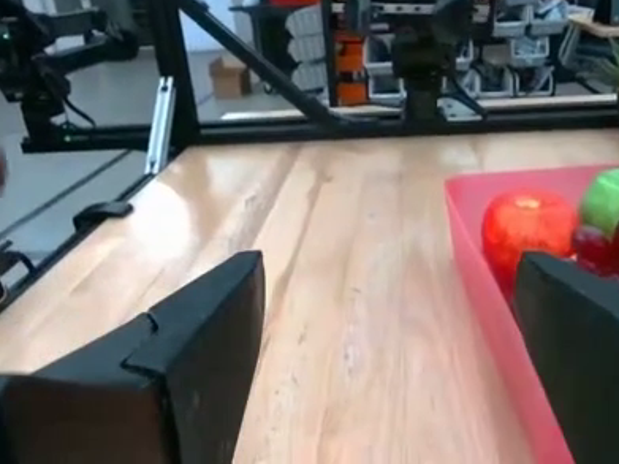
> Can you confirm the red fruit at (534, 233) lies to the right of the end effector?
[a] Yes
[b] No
[a]
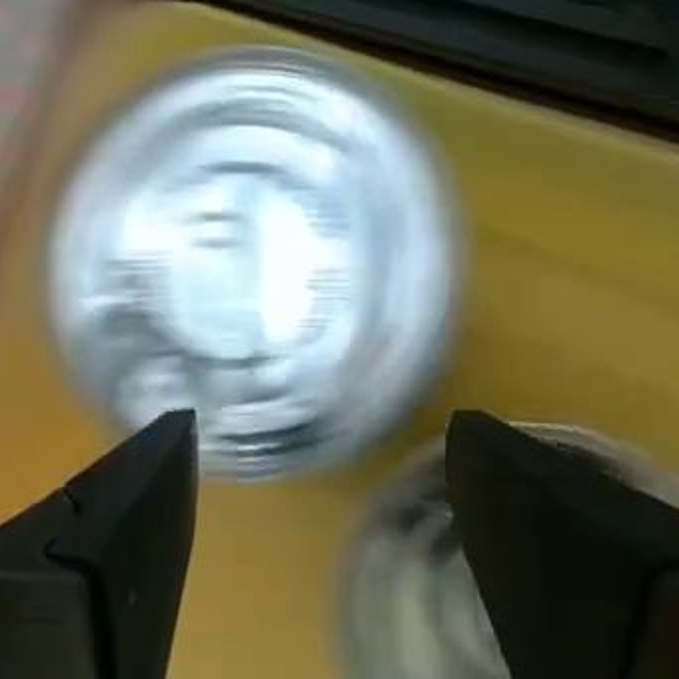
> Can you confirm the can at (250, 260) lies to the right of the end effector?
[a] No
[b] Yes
[a]
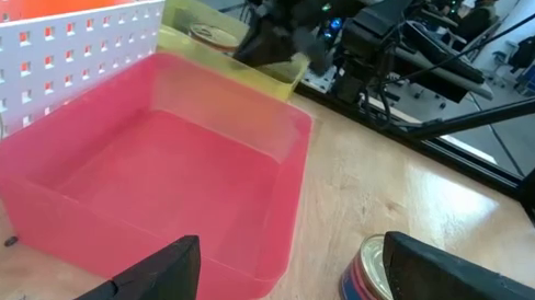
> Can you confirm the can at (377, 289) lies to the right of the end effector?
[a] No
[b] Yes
[b]
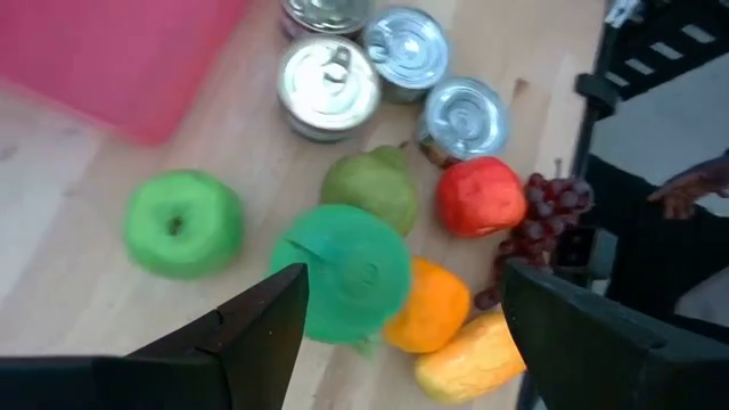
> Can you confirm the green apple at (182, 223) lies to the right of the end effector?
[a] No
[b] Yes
[a]
